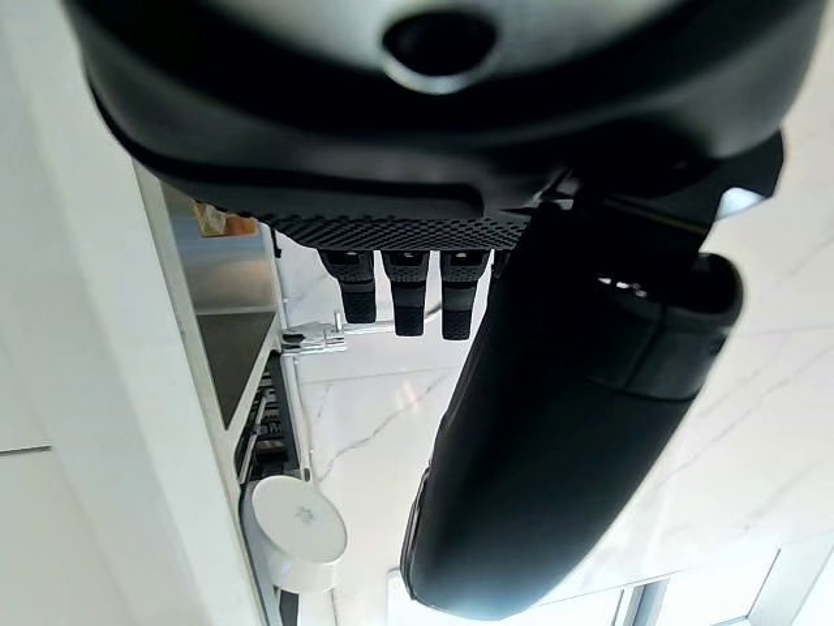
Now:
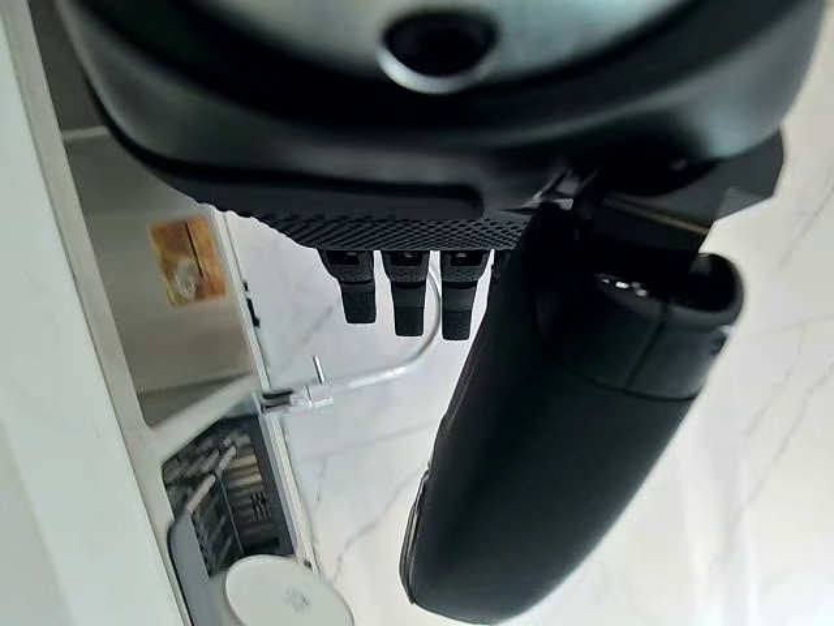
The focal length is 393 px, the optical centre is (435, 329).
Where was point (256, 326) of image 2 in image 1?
[277, 258]
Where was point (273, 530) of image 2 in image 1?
[286, 449]
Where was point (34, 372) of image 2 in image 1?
[170, 450]
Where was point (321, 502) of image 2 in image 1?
[322, 418]
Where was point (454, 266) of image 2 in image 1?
on the gripper
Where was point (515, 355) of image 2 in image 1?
on the gripper
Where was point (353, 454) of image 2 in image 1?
[356, 383]
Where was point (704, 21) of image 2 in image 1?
on the gripper
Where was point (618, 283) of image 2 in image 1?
on the gripper
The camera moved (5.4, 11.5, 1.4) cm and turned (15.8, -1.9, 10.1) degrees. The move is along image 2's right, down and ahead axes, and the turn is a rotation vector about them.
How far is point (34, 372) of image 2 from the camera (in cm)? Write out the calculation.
Same point in image 1: (170, 450)
Lens distortion: small
With the camera's turn undone = (170, 450) rotated by (-15.8, 1.9, -10.1) degrees = (188, 631)
Disparity in y = 631 - 372 = 259 px
Pixels from centre = 631 - 329 = 302 px
Depth = (focal length * move down - pixels from centre * move ahead) / disparity = (393 * 11.5 - 302 * 1.4) / 259 = (4519.5 - 422.8) / 259 = 4096.7 / 259 = 15.8 cm
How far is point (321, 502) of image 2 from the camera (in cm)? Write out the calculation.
Same point in image 1: (322, 418)
Lens distortion: small
With the camera's turn undone = (322, 418) rotated by (-15.8, 1.9, -10.1) degrees = (353, 561)
Disparity in y = 561 - 502 = 59 px
Pixels from centre = 561 - 329 = 232 px
Depth = (focal length * move down - pixels from centre * move ahead) / disparity = (393 * 11.5 - 232 * 1.4) / 59 = (4519.5 - 324.8) / 59 = 4194.7 / 59 = 71.1 cm
